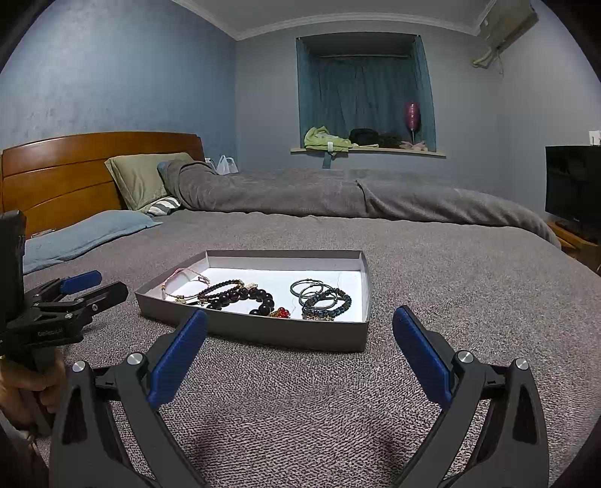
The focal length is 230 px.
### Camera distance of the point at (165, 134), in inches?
It's 54.8in away.

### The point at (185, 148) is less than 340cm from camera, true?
Yep.

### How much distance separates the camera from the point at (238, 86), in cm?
It's 219.8cm away.

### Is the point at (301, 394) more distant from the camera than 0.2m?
Nope.

